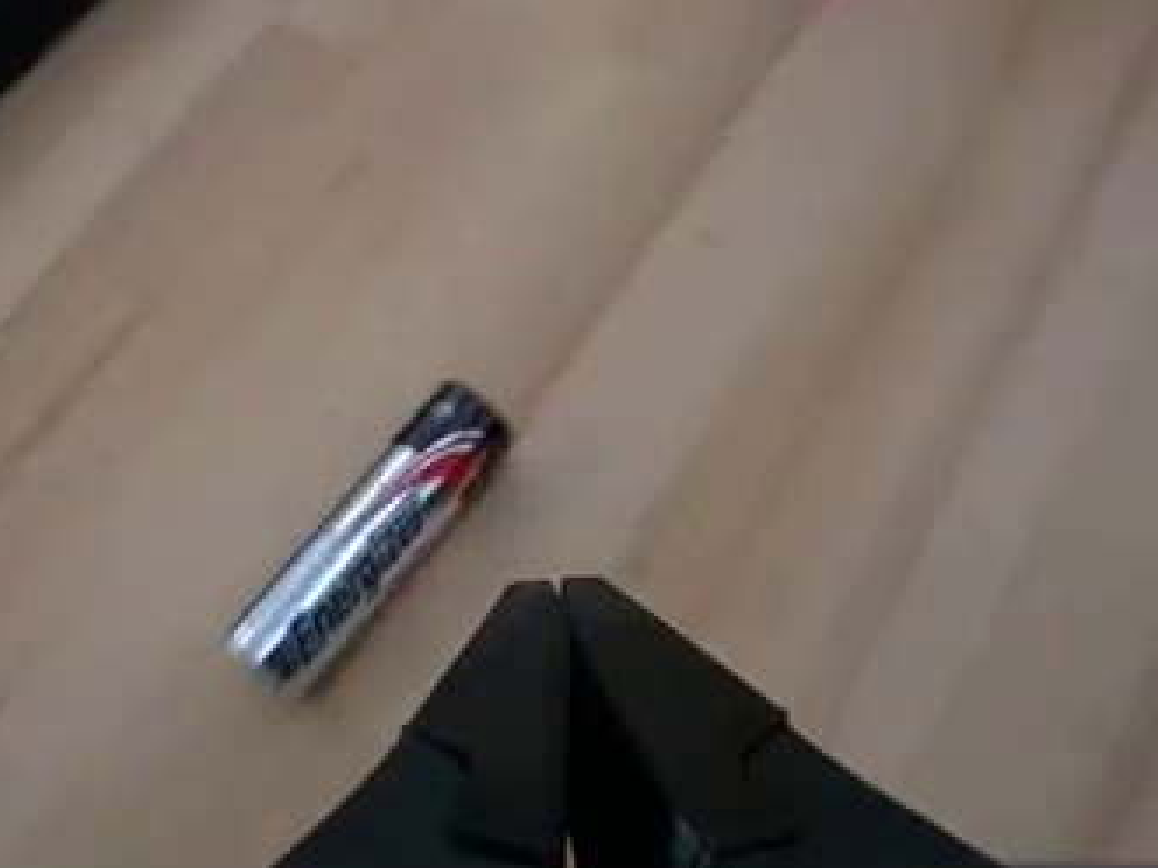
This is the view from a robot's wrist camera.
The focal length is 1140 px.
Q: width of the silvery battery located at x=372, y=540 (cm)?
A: 1.3cm
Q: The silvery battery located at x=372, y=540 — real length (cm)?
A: 4.9cm
